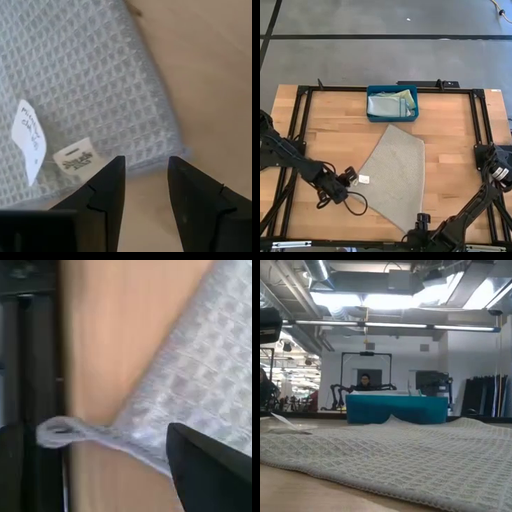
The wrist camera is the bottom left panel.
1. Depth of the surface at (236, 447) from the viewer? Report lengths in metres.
0.120 m
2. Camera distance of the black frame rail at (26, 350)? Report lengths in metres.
0.115 m
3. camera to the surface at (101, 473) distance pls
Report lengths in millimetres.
116 mm
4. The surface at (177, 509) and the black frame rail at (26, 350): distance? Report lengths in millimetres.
76 mm
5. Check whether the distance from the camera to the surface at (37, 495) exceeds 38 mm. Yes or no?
yes
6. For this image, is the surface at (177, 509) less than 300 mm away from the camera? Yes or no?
yes
